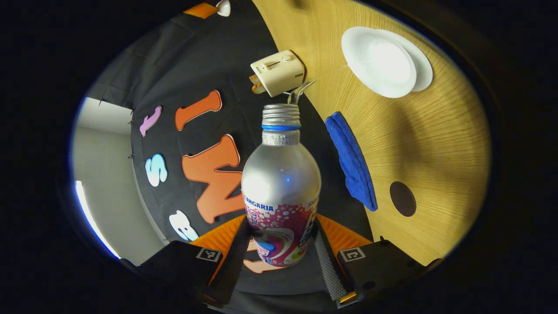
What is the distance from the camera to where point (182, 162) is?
22.22 inches

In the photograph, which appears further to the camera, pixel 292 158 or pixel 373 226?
pixel 373 226

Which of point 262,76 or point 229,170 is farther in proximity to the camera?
point 229,170

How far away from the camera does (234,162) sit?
0.535m

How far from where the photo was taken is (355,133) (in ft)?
1.063

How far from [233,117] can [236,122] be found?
3.4cm

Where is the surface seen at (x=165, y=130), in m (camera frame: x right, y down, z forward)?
(-0.653, -0.193, 0.585)

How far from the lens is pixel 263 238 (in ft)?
0.340

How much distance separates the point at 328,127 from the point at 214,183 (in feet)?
1.627

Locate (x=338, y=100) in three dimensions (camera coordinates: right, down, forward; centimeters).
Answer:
(16.1, -18.5, 33.0)

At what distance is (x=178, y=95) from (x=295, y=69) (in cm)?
62.5

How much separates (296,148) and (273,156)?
0.017 meters

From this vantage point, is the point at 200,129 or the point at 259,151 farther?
the point at 200,129

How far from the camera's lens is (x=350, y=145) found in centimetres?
34.8

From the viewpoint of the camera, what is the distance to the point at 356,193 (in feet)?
1.390

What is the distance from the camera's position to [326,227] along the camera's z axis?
10.7cm

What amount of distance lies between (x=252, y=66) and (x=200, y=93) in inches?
14.55

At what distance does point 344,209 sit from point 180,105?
961 mm

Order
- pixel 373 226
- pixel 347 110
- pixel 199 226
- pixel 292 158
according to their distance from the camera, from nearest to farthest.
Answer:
pixel 292 158 → pixel 347 110 → pixel 373 226 → pixel 199 226

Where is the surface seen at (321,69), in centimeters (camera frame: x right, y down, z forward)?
(11.4, -28.4, 29.7)

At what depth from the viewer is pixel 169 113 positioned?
1.823 feet

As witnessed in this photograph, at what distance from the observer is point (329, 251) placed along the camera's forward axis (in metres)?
0.072

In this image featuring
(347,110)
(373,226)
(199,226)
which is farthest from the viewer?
(199,226)
